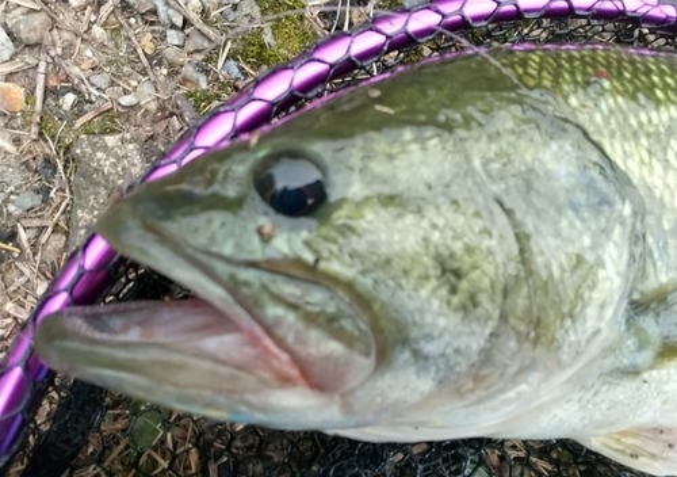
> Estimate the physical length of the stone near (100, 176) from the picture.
roughly 3.3 cm
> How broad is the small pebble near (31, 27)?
roughly 1.1 cm
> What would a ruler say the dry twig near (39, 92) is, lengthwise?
roughly 2.7 cm
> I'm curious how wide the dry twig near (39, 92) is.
roughly 0.2 cm
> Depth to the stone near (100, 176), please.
roughly 34.6 cm
